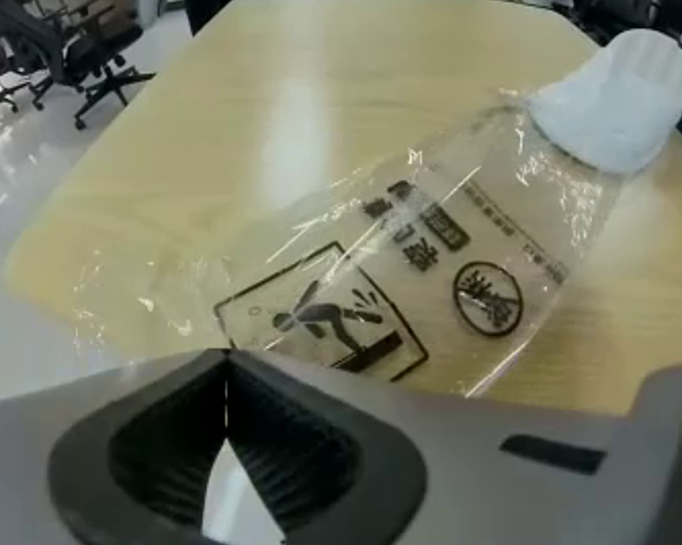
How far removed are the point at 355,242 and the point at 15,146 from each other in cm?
246.2

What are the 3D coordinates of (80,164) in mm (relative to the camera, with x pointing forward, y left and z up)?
(178, 205, 82)

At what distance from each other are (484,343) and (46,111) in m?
2.768

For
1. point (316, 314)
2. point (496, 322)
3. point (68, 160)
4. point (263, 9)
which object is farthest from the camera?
point (68, 160)

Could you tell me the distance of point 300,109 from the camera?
0.229 m

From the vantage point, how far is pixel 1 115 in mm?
1327

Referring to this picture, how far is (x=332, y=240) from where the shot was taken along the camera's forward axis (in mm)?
171

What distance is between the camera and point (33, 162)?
44.32 inches

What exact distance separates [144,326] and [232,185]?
10.3 cm

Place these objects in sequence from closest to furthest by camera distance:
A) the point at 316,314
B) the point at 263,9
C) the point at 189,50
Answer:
1. the point at 316,314
2. the point at 189,50
3. the point at 263,9

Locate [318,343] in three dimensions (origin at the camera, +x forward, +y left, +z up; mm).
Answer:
(140, 9, -31)

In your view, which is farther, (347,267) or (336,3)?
(336,3)

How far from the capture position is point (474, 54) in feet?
0.999

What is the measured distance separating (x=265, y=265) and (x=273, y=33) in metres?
0.334

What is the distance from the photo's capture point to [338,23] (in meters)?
0.336

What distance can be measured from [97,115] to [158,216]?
6.715 ft

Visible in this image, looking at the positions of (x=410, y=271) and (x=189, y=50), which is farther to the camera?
(x=189, y=50)

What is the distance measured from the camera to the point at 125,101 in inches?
52.21

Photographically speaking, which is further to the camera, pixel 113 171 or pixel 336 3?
pixel 336 3

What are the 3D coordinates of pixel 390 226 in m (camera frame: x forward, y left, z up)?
(0.179, -0.028, 0.025)

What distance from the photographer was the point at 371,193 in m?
0.190

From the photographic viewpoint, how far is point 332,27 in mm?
327

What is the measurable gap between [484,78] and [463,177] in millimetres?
156
